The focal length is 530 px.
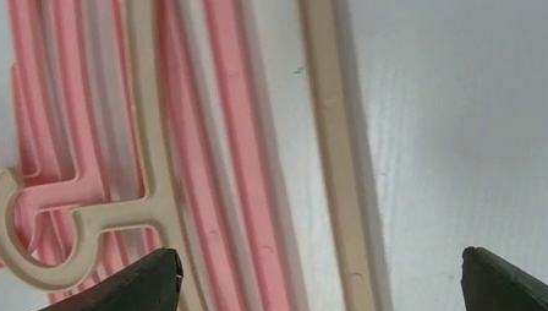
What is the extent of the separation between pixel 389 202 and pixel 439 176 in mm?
27

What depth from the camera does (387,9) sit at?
0.23 meters

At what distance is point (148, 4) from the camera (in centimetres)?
27.7

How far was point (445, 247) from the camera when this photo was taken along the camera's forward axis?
0.24 meters

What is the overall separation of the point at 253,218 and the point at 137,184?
7.2 centimetres

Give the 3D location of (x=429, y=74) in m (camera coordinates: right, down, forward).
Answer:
(0.068, -0.035, 0.228)

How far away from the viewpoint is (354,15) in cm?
23.9

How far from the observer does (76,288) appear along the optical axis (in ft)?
1.05

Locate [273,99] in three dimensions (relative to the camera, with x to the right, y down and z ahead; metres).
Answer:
(0.000, -0.027, 0.264)

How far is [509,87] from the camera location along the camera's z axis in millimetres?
213

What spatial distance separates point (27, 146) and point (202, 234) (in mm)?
140

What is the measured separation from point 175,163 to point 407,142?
4.82 inches

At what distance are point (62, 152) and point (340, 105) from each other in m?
0.18

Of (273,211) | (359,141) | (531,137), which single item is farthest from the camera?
(273,211)

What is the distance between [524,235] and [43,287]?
0.884ft

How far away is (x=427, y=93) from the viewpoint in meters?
0.23

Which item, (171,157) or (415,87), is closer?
(415,87)

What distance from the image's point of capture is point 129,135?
301 mm

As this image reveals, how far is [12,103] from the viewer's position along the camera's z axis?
1.148 feet

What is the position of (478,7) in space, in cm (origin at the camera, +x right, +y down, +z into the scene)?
(8.4, -6.0, 21.5)

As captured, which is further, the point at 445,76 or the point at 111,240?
the point at 111,240

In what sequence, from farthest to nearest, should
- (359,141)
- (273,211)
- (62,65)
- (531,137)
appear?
(62,65)
(273,211)
(359,141)
(531,137)

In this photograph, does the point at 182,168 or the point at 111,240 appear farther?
the point at 111,240
